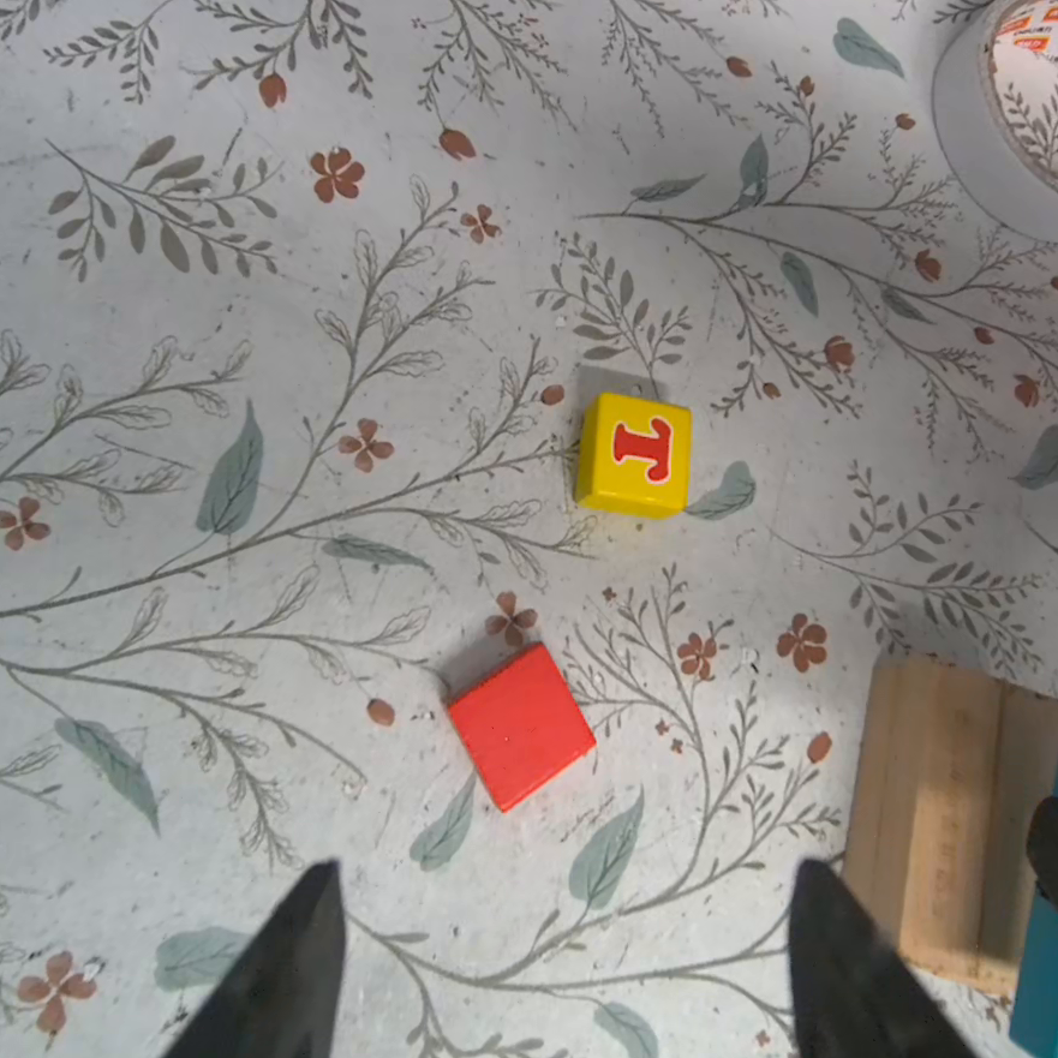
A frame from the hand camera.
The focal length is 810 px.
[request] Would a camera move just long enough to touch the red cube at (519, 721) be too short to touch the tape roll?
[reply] yes
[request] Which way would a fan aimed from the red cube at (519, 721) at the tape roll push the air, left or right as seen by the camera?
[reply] right
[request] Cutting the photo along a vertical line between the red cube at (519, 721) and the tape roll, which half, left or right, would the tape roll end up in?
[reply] right
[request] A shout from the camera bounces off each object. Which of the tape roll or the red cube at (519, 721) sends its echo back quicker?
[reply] the red cube
